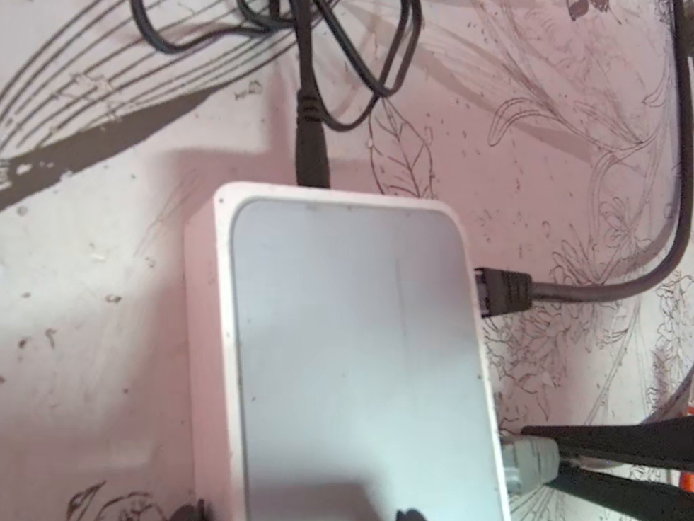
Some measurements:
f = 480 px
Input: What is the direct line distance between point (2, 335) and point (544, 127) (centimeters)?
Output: It comes to 21.7 cm.
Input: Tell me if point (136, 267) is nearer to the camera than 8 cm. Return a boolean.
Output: false
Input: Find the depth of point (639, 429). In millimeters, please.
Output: It's 139 mm away.
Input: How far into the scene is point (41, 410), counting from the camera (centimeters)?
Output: Around 8.3 cm.
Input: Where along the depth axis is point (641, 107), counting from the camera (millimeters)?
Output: Estimated at 301 mm.
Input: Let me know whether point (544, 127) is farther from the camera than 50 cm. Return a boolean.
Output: false
